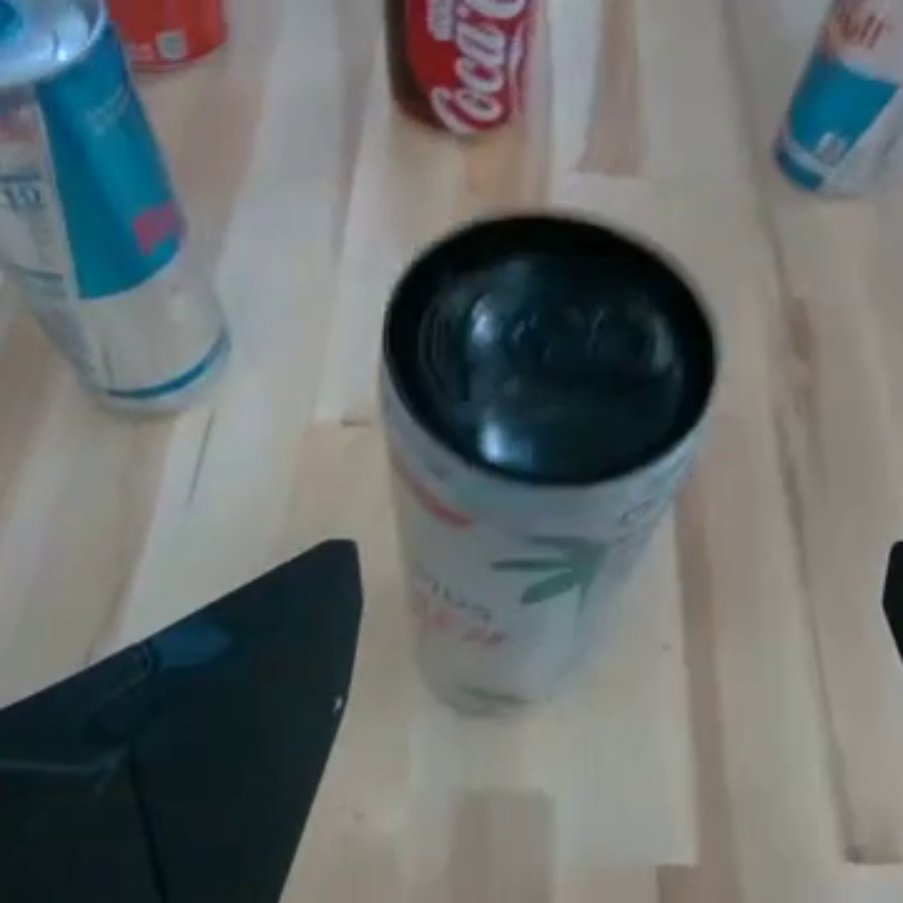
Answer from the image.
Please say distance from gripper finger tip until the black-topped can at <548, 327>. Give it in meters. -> around 0.047 meters
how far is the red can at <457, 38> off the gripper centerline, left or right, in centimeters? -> left: 5.6 centimeters
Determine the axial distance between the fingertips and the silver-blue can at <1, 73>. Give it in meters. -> around 0.099 meters
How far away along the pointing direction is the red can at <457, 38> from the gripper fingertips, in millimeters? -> around 267 millimeters
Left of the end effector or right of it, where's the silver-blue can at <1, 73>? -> left
